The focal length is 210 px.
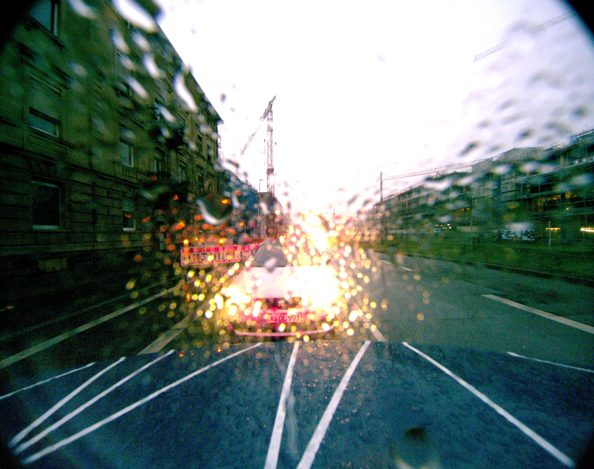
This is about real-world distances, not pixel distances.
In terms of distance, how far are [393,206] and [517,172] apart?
44141 mm

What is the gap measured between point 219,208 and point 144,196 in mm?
11795

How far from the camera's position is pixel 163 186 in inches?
510

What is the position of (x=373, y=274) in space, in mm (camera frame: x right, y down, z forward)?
(2908, 1453, 8066)

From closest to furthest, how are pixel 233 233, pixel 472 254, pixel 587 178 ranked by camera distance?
pixel 472 254 → pixel 233 233 → pixel 587 178

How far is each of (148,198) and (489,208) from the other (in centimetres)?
6778

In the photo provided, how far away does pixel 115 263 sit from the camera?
412 inches

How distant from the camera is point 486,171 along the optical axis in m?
50.0

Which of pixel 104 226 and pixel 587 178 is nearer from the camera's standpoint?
pixel 104 226

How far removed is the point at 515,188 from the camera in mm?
45012

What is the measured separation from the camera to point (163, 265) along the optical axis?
1020cm

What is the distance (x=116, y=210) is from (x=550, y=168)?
6376cm

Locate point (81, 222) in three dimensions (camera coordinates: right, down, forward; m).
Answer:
(-9.37, -0.63, 9.04)

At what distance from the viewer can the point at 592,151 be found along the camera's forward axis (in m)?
37.0

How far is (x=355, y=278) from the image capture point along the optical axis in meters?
7.40

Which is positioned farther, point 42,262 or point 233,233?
point 233,233

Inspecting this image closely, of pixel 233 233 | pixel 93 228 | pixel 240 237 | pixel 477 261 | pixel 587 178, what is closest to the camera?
pixel 93 228

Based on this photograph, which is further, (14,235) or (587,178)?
(587,178)

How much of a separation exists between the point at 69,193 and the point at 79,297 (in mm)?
5469

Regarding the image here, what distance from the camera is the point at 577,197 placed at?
126 feet

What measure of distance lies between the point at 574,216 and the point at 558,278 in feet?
169

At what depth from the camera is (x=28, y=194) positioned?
7308 millimetres

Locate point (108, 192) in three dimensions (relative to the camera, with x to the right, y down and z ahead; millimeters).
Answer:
(-9315, -2167, 10217)
